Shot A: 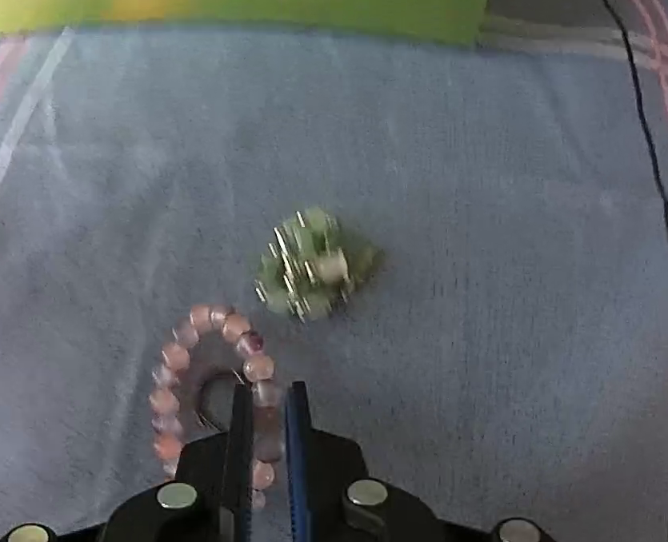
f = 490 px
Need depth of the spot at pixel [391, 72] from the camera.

193 millimeters

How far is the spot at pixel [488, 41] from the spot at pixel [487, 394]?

153 millimeters

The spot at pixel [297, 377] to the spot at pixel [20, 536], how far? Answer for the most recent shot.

100 millimeters

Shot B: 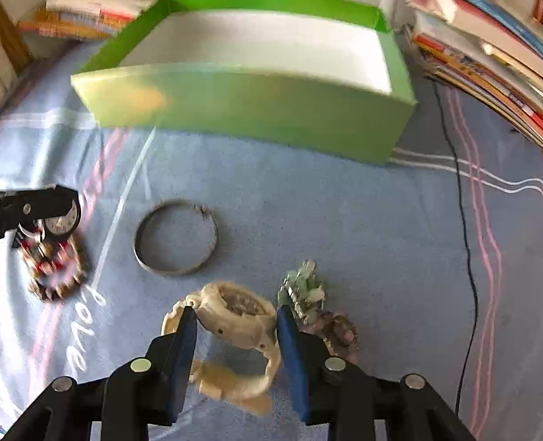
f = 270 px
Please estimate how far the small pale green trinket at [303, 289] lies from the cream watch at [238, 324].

58 millimeters

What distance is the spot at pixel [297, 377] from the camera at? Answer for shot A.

148 millimeters

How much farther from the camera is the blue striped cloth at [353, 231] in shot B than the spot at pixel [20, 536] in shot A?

134 millimeters

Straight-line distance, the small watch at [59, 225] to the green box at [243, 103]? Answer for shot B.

155 millimeters

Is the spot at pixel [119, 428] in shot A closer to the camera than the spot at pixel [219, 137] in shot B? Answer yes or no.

yes

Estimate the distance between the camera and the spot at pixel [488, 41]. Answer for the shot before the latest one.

199 millimeters

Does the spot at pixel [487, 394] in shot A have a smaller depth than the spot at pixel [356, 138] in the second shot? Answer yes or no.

yes

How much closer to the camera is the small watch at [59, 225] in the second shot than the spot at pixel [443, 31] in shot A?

46 millimeters

